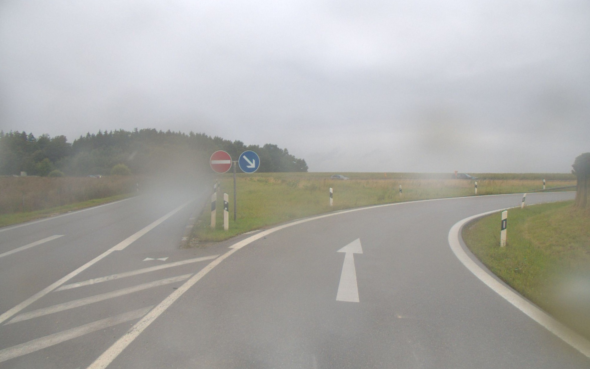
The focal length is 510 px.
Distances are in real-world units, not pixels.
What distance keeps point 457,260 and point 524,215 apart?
15.8 m

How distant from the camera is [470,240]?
14.1m

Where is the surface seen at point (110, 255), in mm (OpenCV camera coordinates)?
(-3539, 1307, 9783)

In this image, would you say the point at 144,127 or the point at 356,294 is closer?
the point at 356,294

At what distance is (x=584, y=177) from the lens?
68.8ft

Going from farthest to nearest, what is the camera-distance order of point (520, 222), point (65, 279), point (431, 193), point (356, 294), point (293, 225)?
point (431, 193)
point (520, 222)
point (293, 225)
point (65, 279)
point (356, 294)

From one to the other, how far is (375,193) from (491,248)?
25395 mm

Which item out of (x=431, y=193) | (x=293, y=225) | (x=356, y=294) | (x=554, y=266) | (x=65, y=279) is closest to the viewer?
(x=356, y=294)

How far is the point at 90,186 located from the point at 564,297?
41.3 meters

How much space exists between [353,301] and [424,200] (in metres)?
27.0

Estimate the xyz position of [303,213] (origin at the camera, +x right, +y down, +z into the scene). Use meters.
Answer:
(0.34, 1.15, 20.93)

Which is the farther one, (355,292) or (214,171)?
(214,171)

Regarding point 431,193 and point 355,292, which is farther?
point 431,193

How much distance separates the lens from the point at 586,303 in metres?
6.72

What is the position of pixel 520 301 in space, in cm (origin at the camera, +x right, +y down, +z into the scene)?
(307, 152, 691)

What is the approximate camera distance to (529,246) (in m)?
13.7

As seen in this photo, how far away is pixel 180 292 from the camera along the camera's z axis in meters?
6.82

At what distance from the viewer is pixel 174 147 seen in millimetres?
17038

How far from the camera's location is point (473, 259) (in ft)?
34.4

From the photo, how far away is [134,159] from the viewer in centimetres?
1663

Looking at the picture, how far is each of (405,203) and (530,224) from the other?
10035 mm

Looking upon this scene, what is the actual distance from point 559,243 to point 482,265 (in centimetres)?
546

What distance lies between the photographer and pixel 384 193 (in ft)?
124
